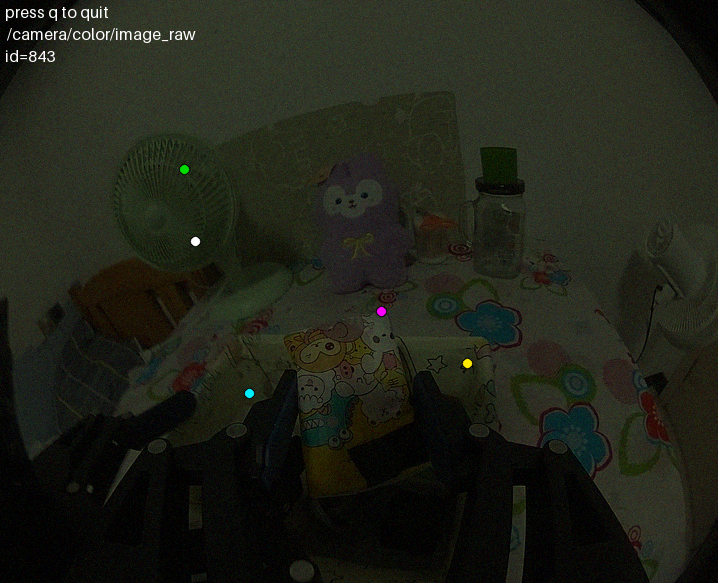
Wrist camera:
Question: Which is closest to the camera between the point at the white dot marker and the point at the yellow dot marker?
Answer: The point at the yellow dot marker.

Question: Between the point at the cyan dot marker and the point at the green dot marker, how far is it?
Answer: Estimated: 27.3 centimetres.

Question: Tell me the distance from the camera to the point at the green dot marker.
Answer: The depth is 25.8 centimetres.

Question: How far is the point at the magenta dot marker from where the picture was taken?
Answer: Looks like 36.4 centimetres.

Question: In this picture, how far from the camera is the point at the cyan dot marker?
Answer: That's 21.2 centimetres.

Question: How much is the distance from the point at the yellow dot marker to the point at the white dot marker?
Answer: approx 34.5 centimetres

